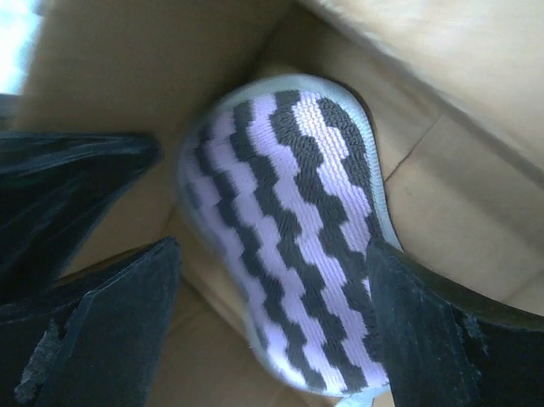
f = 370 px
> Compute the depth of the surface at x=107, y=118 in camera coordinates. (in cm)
12.7 cm
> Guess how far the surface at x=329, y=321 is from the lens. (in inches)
6.7 in
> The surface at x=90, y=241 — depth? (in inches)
6.5 in
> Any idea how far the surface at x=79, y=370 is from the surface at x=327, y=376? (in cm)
12.1 cm
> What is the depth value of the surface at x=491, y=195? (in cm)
14.3 cm
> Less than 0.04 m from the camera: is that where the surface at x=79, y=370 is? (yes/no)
No
